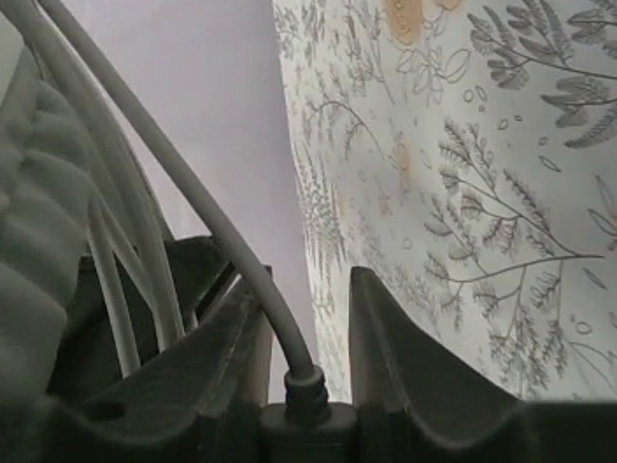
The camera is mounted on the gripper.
Check: pixel (69, 325) nearer than 20 in to camera? (Y/N)

Y

How far apart are pixel (258, 51) and pixel (563, 383) in real space, point to point? In inches, please. Use a full sentence.

The distance from pixel (258, 51) to pixel (563, 383) is 15.1 in.

distance from pixel (69, 325) to pixel (239, 397)? In inches, please. Use a full sentence.

Pixel (69, 325) and pixel (239, 397) sit about 5.8 in from each other.

how far away is pixel (258, 51) from the camera in this shot
In inches, please. Use a full sentence.

Along the camera's viewing axis, pixel (258, 51) is 20.2 in out.

Pixel (600, 339) is how far from the camera? In inches, please. Use a full sentence.

In this image, the depth of pixel (600, 339) is roughly 6.6 in.

Estimate the camera's range to pixel (563, 383). In inches, please. Use a full sentence.

Relative to the camera, pixel (563, 383) sits at a depth of 7.5 in.

Give me the depth of pixel (563, 372). In inches, please. Use a full sentence.

The distance from the camera to pixel (563, 372) is 7.4 in.

From the camera, how far is pixel (239, 397)? In inches, please. Use a full sentence.

Along the camera's viewing axis, pixel (239, 397) is 3.2 in out.

